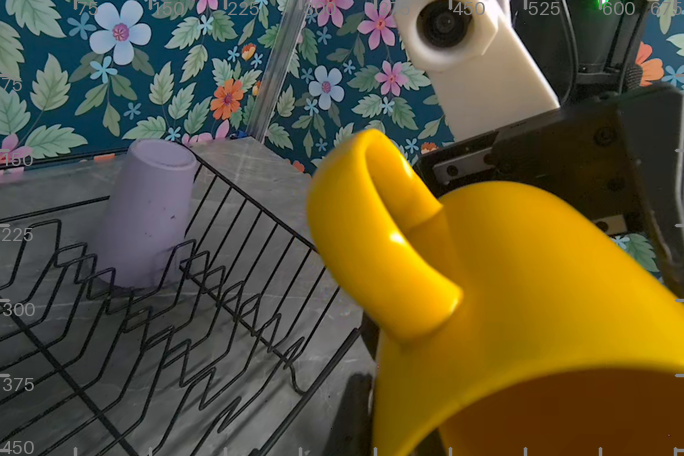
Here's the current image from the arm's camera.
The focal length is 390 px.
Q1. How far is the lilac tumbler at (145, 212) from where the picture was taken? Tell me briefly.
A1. Depth: 379 mm.

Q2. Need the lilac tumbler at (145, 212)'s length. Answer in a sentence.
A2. It's about 153 mm long.

